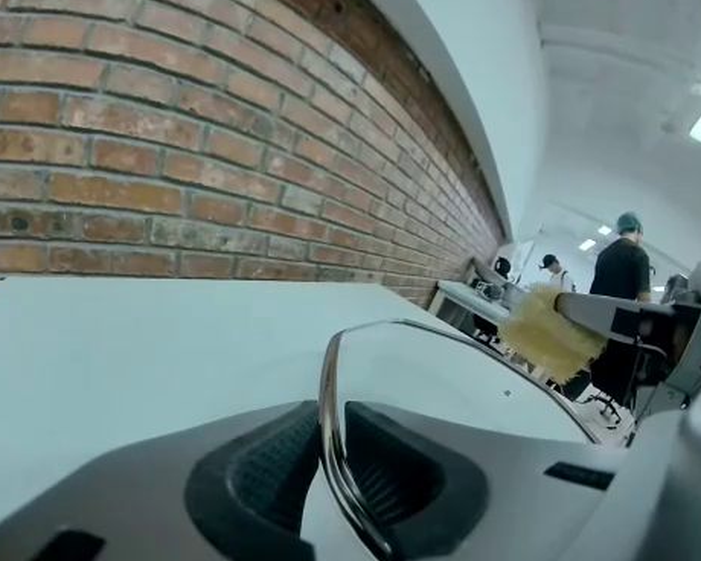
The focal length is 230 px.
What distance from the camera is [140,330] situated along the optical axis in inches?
6.91

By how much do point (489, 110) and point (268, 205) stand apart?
92.5cm

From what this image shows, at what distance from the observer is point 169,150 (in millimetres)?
286

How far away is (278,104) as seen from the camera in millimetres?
378

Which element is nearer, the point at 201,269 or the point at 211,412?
the point at 211,412

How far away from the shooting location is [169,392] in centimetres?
13.7

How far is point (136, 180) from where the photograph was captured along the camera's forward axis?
10.48 inches

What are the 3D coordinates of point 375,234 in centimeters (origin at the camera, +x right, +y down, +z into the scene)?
(8.6, -15.8, 77.5)

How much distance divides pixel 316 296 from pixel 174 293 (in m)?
0.247

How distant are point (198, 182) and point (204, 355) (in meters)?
0.322

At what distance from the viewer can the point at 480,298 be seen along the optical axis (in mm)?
1467

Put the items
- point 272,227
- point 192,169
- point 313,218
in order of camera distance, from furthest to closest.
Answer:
point 313,218, point 272,227, point 192,169

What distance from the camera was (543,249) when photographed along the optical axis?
3.671 m

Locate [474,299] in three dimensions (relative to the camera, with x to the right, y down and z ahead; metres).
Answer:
(0.753, 0.111, 1.314)

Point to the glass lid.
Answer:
(329, 400)

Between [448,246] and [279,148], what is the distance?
1.178 metres

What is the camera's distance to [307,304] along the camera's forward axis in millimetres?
389

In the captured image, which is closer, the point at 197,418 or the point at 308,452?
the point at 308,452
